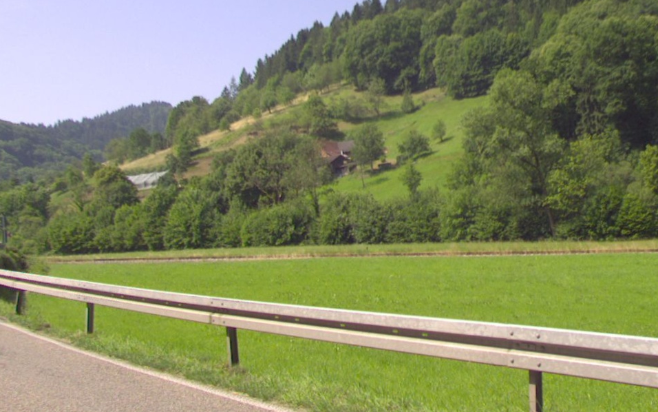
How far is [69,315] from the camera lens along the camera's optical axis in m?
37.0

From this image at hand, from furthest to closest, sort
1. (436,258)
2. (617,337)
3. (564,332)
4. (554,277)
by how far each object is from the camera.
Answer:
(436,258)
(554,277)
(564,332)
(617,337)

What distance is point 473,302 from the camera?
31.8 meters

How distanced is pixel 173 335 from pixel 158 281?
3166cm

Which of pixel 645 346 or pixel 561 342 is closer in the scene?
pixel 645 346

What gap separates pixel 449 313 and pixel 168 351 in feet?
38.5

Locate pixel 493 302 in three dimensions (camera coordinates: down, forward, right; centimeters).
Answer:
(425, 3061, 754)

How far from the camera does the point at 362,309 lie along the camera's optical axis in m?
32.4

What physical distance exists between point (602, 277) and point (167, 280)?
35716 mm

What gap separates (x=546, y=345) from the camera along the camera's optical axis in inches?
822

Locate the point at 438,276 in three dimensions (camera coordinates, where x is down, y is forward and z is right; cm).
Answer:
(459, 4549, 742)

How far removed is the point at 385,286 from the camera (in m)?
41.7

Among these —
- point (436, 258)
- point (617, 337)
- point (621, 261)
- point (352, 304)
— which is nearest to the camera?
point (617, 337)

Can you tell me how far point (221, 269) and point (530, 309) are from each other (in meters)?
43.2

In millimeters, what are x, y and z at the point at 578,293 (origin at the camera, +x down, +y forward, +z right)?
(3969, 30889, 11631)

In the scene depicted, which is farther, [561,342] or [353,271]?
[353,271]

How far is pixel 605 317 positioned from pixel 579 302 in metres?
4.10

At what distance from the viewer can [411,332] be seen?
25.3 metres

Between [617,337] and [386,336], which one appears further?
[386,336]

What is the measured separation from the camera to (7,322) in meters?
13.3

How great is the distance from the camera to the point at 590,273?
39123mm

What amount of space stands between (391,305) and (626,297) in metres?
10.7

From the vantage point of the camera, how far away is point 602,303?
28.0 m
